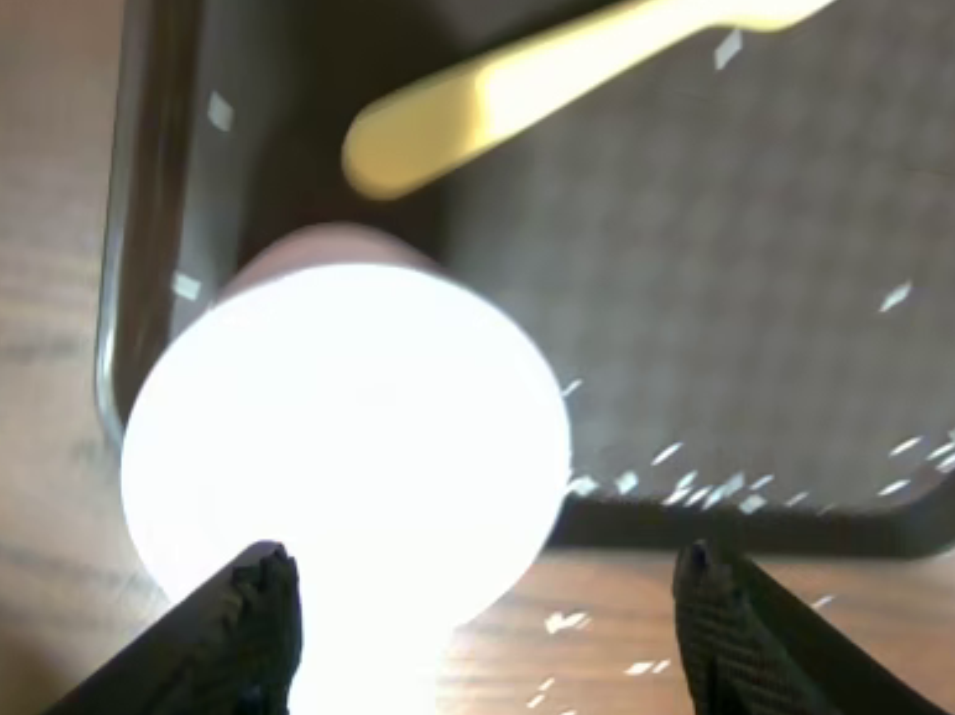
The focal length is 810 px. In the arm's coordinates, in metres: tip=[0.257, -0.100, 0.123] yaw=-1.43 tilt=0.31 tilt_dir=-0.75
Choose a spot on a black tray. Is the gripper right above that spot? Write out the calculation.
Black tray: pixel (698, 226)
Spot straight below the gripper: (407, 417)
Error right in the picture ~ 0.098 m
Error up in the picture ~ 0.017 m
Picture right, in the arm's axes = (cos(yaw), sin(yaw)) = (cos(-1.43), sin(-1.43)) = (0.140, -0.990)
Picture up, in the arm's axes = (-sin(yaw), cos(yaw)) = (0.990, 0.140)
Move = error right * picture right + error up * picture up = 0.098 * (0.140, -0.990) + 0.017 * (0.990, 0.140) = (0.031, -0.095) m
New position = tip + move = (0.257, -0.100) + (0.031, -0.095) = (0.288, -0.195) m
Distance to move = sqrt(0.031**2 + (-0.095)**2) = 0.100 m
Lined up (within 0.02 m)? 0.100 >= 0.02, so no
